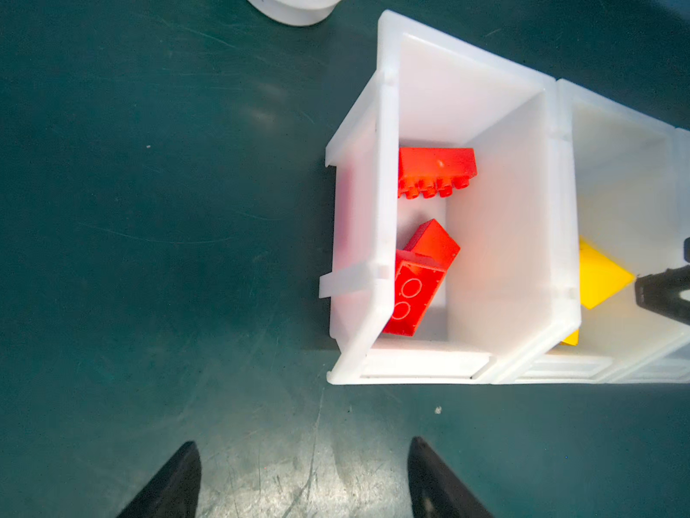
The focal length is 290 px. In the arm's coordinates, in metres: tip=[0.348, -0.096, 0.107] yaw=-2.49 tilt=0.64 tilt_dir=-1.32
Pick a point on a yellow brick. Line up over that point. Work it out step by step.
Yellow brick: pixel (605, 277)
Spot straight below the gripper: (257, 386)
Offset right in the image ~ 0.239 m
Offset up in the image ~ 0.067 m
Image right, in the arm's axes = (cos(yaw), sin(yaw)) = (cos(-2.49), sin(-2.49)) = (-0.795, -0.606)
Image up, in the arm's axes = (-sin(yaw), cos(yaw)) = (0.606, -0.795)
Move = offset right * image right + offset up * image up = 0.239 * (-0.795, -0.606) + 0.067 * (0.606, -0.795) = (-0.149, -0.198) m
Goal = tip + move = (0.348, -0.096) + (-0.149, -0.198) = (0.199, -0.294) m
Length of the move = sqrt((-0.149)**2 + (-0.198)**2) = 0.248 m
Already lined up (within 0.02 m)? 0.248 >= 0.02, so no
